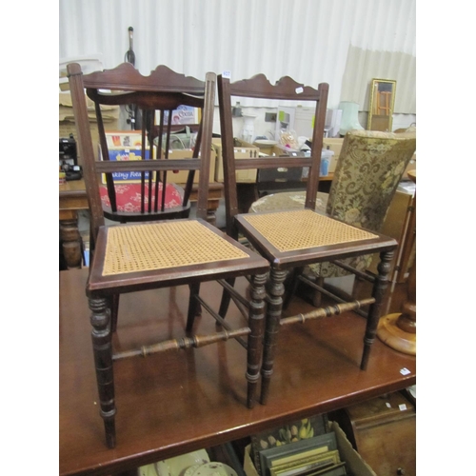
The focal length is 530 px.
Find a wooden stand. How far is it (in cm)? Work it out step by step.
Pixel: (404, 321)
Edge pixels: (400, 351), (415, 170)
Size in the image = sqrt((415 - 400)^2 + (351 - 170)^2) = 182 px
True size ≈ 62.6 cm
Depth = focal length * true size / size in the image = 530 * 62.6 / 182 = 182.3 cm
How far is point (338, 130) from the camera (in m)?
3.355
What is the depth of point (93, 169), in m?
1.597
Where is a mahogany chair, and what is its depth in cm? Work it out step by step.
Pixel: (162, 237)
Edge pixels: (130, 66), (247, 406)
Size in the image = sqrt((247 - 130)^2 + (406 - 66)^2) = 360 px
True size ≈ 97.4 cm
Depth = focal length * true size / size in the image = 530 * 97.4 / 360 = 143.4 cm
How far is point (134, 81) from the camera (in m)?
1.581
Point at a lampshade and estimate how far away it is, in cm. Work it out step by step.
Pixel: (349, 117)
Edge pixels: (348, 101), (349, 129)
Size in the image = sqrt((349 - 348)^2 + (129 - 101)^2) = 28 px
True size ≈ 17.9 cm
Depth = focal length * true size / size in the image = 530 * 17.9 / 28 = 338.8 cm
